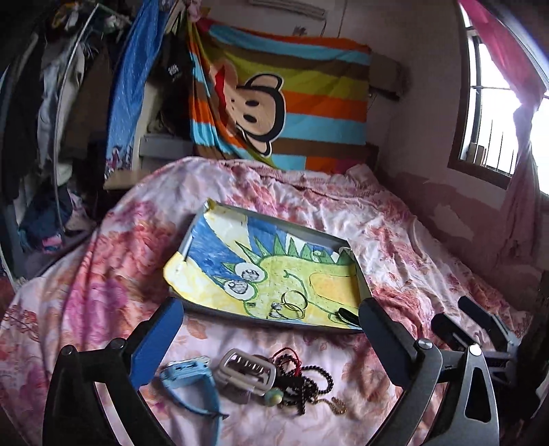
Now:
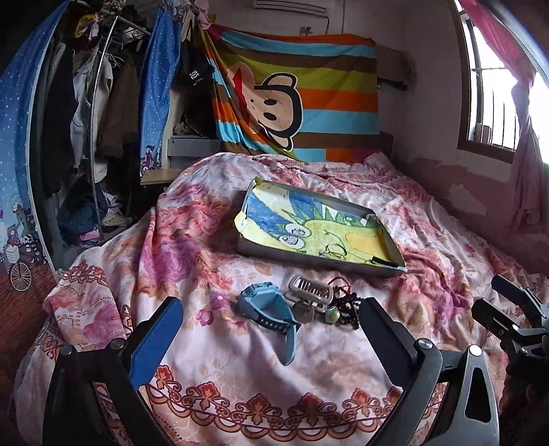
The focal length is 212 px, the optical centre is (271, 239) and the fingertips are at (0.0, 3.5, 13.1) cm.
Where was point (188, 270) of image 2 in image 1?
[111, 329]
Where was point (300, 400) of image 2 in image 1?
out of view
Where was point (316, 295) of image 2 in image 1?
[254, 375]
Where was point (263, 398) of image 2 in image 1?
out of view
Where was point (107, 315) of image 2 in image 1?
[34, 379]
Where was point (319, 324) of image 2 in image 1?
[257, 407]
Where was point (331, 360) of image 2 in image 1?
out of view
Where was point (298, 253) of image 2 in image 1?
[242, 311]
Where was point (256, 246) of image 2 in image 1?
[189, 304]
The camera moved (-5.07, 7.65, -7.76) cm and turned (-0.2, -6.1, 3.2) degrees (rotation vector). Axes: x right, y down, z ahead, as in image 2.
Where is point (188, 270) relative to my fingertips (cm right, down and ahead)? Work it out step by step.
Match in image 1: (111, 329)
Lens distortion: too large to triangulate
Estimated depth ≈ 28.3 cm
Right of the camera ≈ -11.7 cm
Down from the camera ≈ 4.4 cm
Offset = (right, down, depth) - fingertips = (-11.7, 4.4, 28.3) - (0.0, 3.5, 13.1) = (-11.7, 0.9, 15.2) cm
Between the fingers? no
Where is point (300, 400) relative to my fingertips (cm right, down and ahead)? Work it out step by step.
Match in image 1: out of view, so can't triangulate
Estimated depth ≈ 14.7 cm
Right of the camera ≈ 2.6 cm
Down from the camera ≈ 14.4 cm
Offset = (right, down, depth) - fingertips = (2.6, 14.4, 14.7) - (0.0, 3.5, 13.1) = (2.6, 10.9, 1.6) cm
Between the fingers? no
